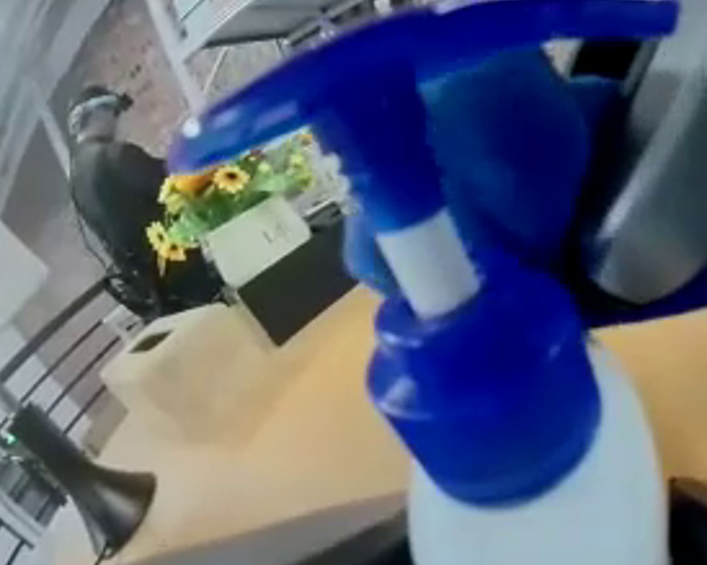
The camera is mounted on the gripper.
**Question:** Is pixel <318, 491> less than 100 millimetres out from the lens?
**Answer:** No

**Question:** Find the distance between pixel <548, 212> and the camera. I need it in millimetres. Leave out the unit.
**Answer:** 68

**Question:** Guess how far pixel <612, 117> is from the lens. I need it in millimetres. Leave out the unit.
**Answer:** 70

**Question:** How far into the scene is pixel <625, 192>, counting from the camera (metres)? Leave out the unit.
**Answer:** 0.059

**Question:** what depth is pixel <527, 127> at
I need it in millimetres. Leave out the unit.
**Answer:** 64

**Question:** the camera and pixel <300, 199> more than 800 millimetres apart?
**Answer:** No

